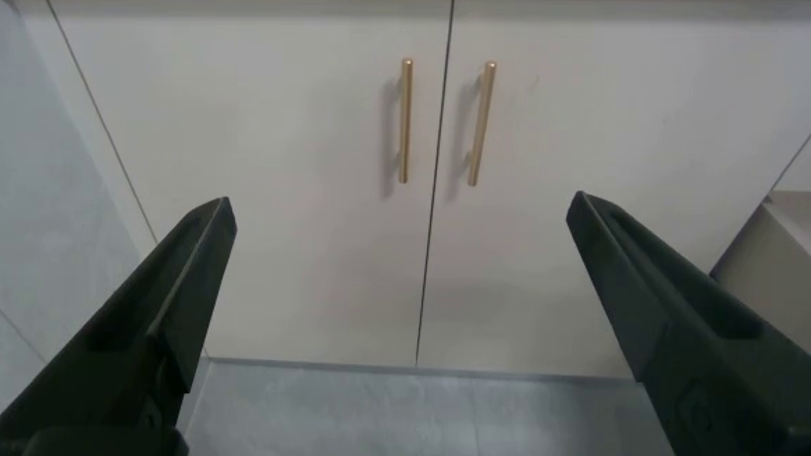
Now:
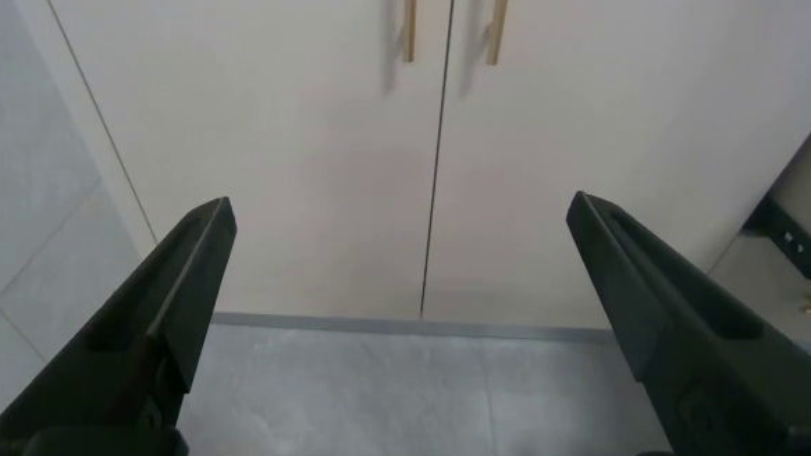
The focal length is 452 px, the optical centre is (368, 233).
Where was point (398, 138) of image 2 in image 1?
[394, 230]
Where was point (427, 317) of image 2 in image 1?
[422, 364]
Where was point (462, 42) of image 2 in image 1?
[447, 163]
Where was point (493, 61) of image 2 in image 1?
[473, 182]
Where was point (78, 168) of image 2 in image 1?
[118, 252]
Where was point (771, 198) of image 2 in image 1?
[714, 276]
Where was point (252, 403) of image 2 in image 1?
[265, 440]
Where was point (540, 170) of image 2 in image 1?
[516, 254]
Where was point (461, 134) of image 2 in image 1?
[448, 227]
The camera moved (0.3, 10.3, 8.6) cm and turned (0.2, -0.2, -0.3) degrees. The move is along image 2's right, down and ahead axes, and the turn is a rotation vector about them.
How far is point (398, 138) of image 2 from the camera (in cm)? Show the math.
Same point in image 1: (394, 230)
Lens distortion: small
Corrected for the turn = (394, 230) rotated by (-0.2, 0.2, 0.3) degrees = (396, 232)
Parallax in y = 232 - 138 = 94 px
Pixels from centre = 232 - 233 = -1 px
Depth = (focal length · move down - pixels from centre · move ahead) / parallax = (452 · 10.3 - (-1) · 8.6) / 94 = (4655.6 - (-8.6)) / 94 = 4664.2 / 94 = 49.6 cm
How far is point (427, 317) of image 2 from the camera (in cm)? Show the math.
Same point in image 1: (422, 364)
Lens distortion: small
Corrected for the turn = (422, 364) rotated by (-0.2, 0.2, 0.3) degrees = (423, 366)
Parallax in y = 366 - 317 = 49 px
Pixels from centre = 366 - 233 = 133 px
Depth = (focal length · move down - pixels from centre · move ahead) / parallax = (452 · 10.3 - 133 · 8.6) / 49 = (4655.6 - 1143.8) / 49 = 3511.8 / 49 = 71.7 cm
